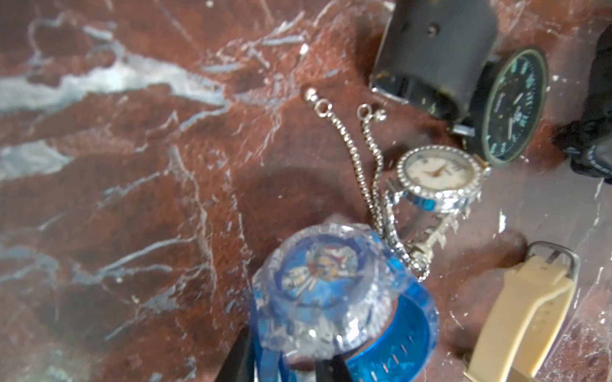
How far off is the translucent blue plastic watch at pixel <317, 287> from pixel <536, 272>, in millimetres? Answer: around 132 mm
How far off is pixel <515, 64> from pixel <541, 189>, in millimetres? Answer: around 74 mm
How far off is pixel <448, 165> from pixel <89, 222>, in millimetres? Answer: around 115 mm
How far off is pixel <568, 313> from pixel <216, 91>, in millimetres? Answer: around 251 mm
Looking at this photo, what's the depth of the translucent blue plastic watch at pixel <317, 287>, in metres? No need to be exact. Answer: around 0.06 m
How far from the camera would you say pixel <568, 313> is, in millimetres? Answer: around 178 mm
